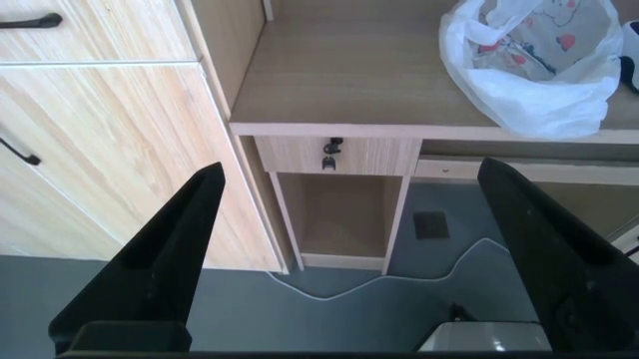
Determine whether the spot at (194, 19) or the spot at (454, 104) is closer to the camera.
the spot at (194, 19)
In terms of depth, which comes first from the camera: the spot at (93, 161) or the spot at (166, 274)?
the spot at (166, 274)
Which one is more distant from the lens: the spot at (363, 215) or the spot at (594, 219)?
the spot at (363, 215)
quick q: the spot at (254, 258) under 170 cm from the cam?
yes
